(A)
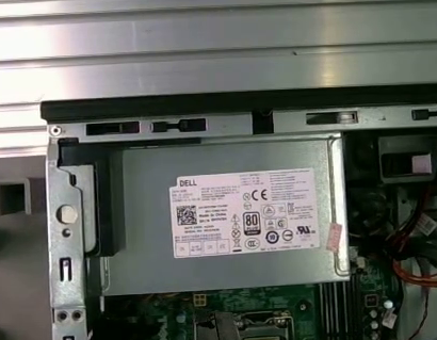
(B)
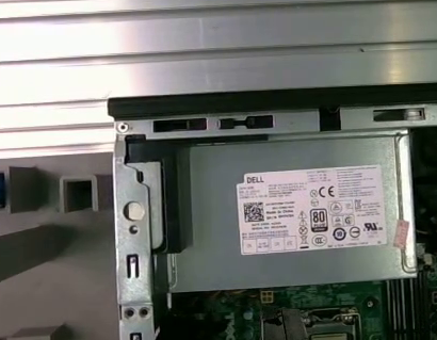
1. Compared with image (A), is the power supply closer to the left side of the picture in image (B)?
No
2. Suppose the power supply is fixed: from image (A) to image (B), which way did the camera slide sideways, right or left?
Left
